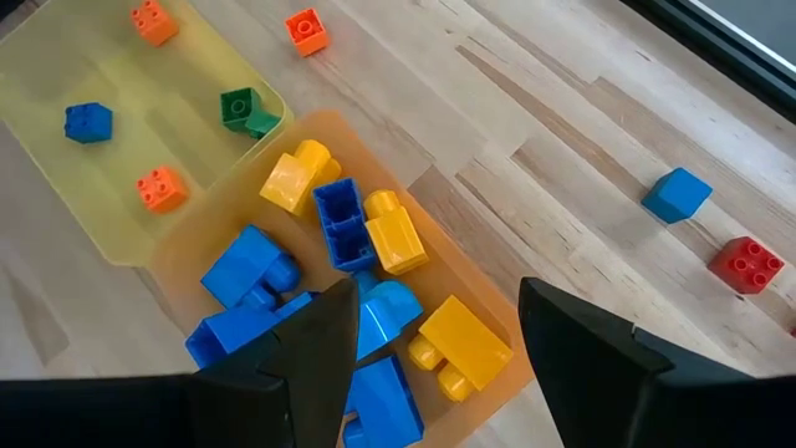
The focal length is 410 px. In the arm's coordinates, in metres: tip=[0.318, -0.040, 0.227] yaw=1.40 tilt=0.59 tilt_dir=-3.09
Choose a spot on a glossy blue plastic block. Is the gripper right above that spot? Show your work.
Glossy blue plastic block: pixel (253, 273)
Going straight down, the gripper lands at: (458, 305)
Gap right in the picture ≈ -0.167 m
Gap up in the picture ≈ 0.025 m
Picture right, in the arm's axes = (cos(yaw), sin(yaw)) = (cos(1.40), sin(1.40)) = (0.170, 0.985)
Picture up, in the arm's axes = (-sin(yaw), cos(yaw)) = (-0.985, 0.170)
Move = gap right × picture right + gap up × picture up = -0.167 × (0.170, 0.985) + 0.025 × (-0.985, 0.170) = (-0.053, -0.160) m
New position = tip + move = (0.318, -0.040) + (-0.053, -0.160) = (0.265, -0.200) m
Distance to move = √((-0.053)² + (-0.160)²) = 0.169 m
Lined up (within 0.02 m)? 0.169 ≥ 0.02, so no
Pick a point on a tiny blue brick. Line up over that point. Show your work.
Tiny blue brick: pixel (675, 198)
Going straight down, the gripper lands at: (458, 305)
Gap right in the picture ≈ 0.167 m
Gap up in the picture ≈ 0.081 m
Picture right, in the arm's axes = (cos(yaw), sin(yaw)) = (cos(1.40), sin(1.40)) = (0.170, 0.985)
Picture up, in the arm's axes = (-sin(yaw), cos(yaw)) = (-0.985, 0.170)
Move = gap right × picture right + gap up × picture up = 0.167 × (0.170, 0.985) + 0.081 × (-0.985, 0.170) = (-0.051, 0.178) m
New position = tip + move = (0.318, -0.040) + (-0.051, 0.178) = (0.267, 0.138) m
Distance to move = √((-0.051)² + 0.178²) = 0.185 m
Lined up before moving (within 0.02 m)? 0.185 ≥ 0.02, so no
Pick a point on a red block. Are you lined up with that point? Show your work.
Red block: pixel (744, 265)
Going straight down, the gripper lands at: (458, 305)
Gap right in the picture ≈ 0.216 m
Gap up in the picture ≈ 0.030 m
Picture right, in the arm's axes = (cos(yaw), sin(yaw)) = (cos(1.40), sin(1.40)) = (0.170, 0.985)
Picture up, in the arm's axes = (-sin(yaw), cos(yaw)) = (-0.985, 0.170)
Move = gap right × picture right + gap up × picture up = 0.216 × (0.170, 0.985) + 0.030 × (-0.985, 0.170) = (0.007, 0.218) m
New position = tip + move = (0.318, -0.040) + (0.007, 0.218) = (0.325, 0.178) m
Distance to move = √(0.007² + 0.218²) = 0.218 m
Lined up (within 0.02 m)? 0.218 ≥ 0.02, so no
